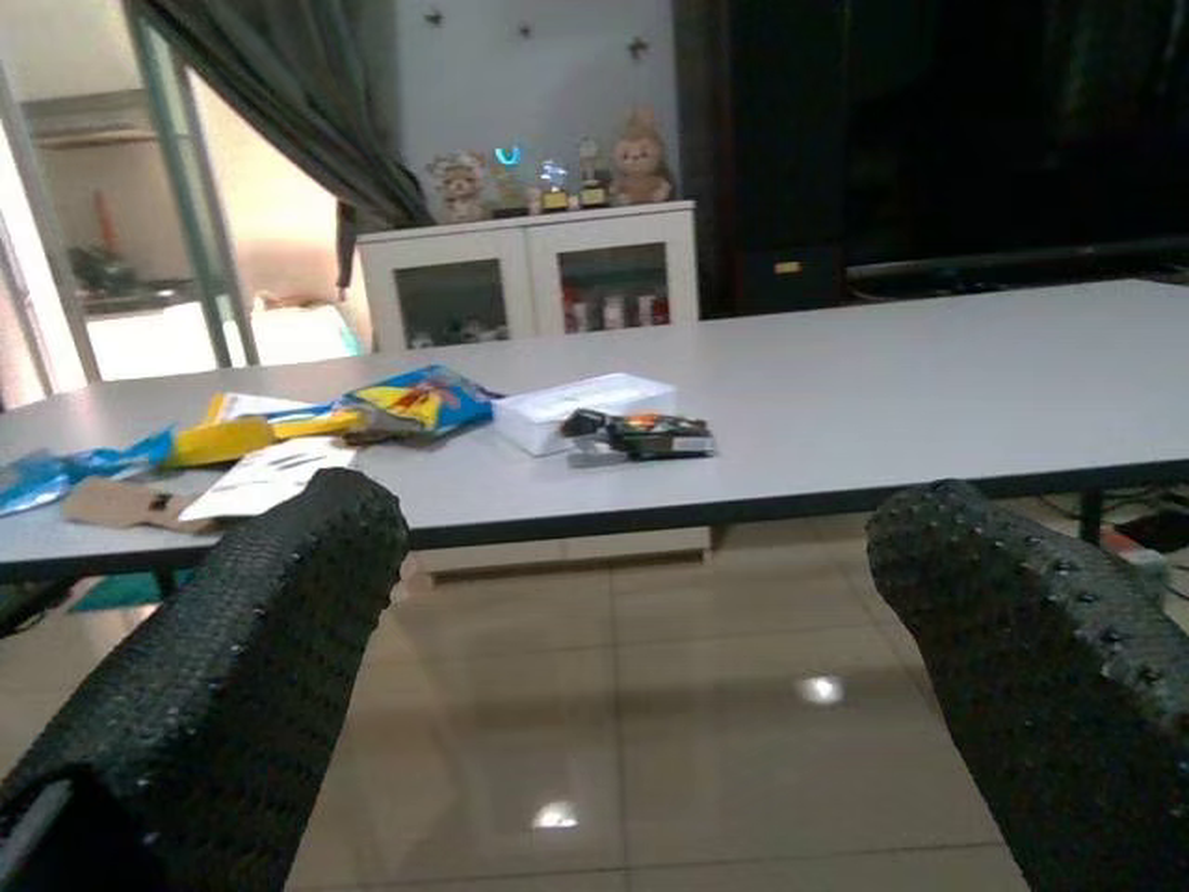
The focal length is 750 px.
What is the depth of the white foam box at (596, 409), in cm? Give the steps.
True size ≈ 16.0 cm
Edge pixels: (497, 432), (675, 391)
Size in pixels = √((675 − 497)² + (432 − 391)²) = 183 px
Depth = focal length × true size ÷ size in pixels = 750 × 16.0 ÷ 183 = 65.6 cm
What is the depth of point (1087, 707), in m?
0.065
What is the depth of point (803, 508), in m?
0.495
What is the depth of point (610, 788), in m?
1.163
